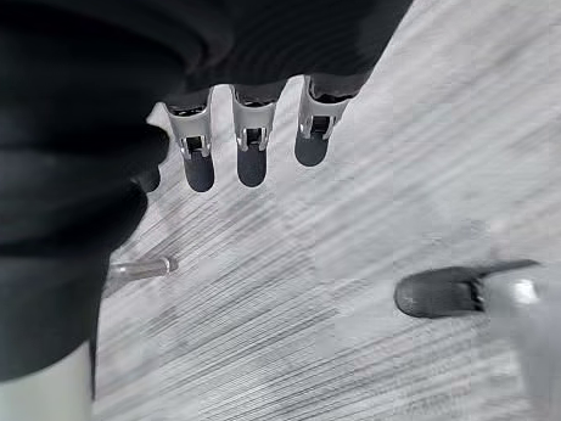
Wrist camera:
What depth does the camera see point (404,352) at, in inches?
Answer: 22.8 inches
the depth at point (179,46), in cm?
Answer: 6.4 centimetres
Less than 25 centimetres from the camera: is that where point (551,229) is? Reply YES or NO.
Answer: NO
